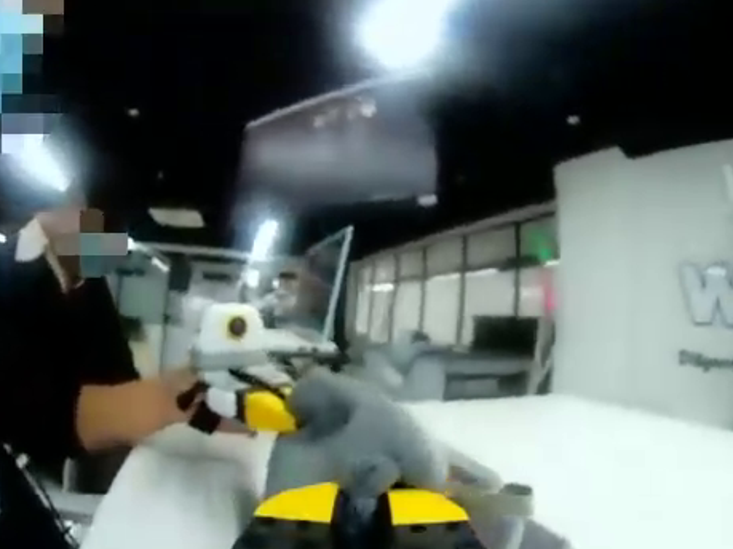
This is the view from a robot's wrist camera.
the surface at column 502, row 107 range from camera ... 2357 mm.
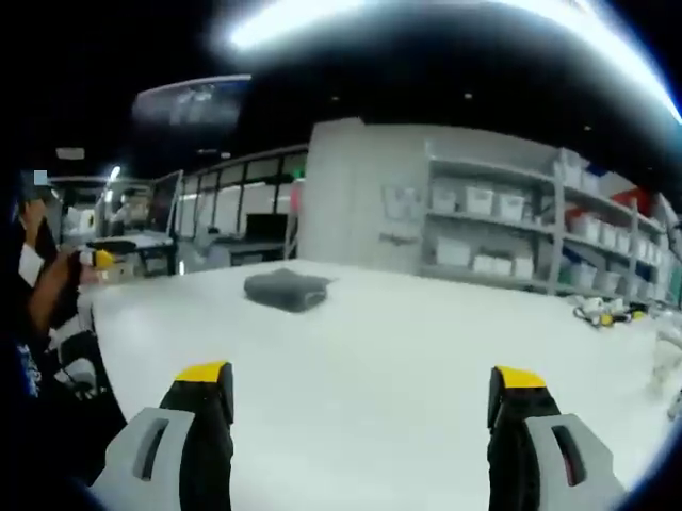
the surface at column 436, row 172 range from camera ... 2436 mm.
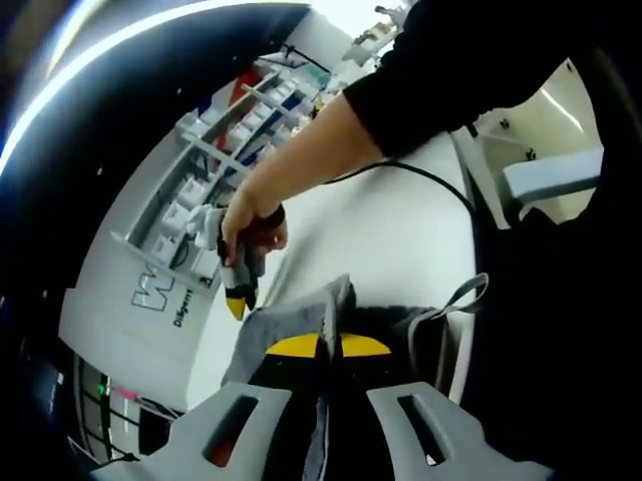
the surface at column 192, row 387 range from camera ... 661 mm.
